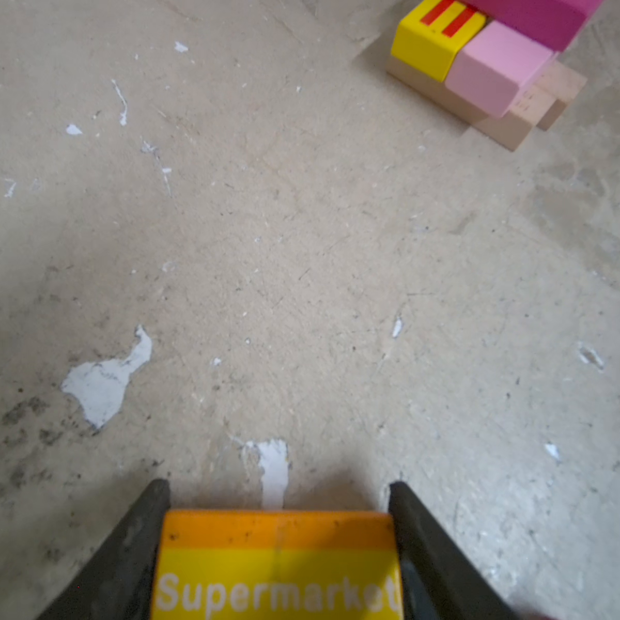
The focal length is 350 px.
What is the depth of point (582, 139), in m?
0.17
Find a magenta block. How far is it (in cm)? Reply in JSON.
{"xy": [551, 22], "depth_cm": 14.1}
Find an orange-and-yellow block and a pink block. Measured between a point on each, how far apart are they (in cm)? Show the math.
Orange-and-yellow block: at (241, 564), depth ≈ 8.1 cm
Pink block: at (499, 63), depth ≈ 14.1 cm
Gap across the image ≈ 17.9 cm
Depth gap = 14.1 - 8.1 = 6.0 cm
Distance = √(gap across the image² + depth gap²) = √(17.9² + 6.0²) = 18.9 cm
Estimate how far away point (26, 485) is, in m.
0.10
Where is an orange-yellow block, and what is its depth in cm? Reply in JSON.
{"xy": [437, 29], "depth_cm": 15.0}
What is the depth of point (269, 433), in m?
0.11
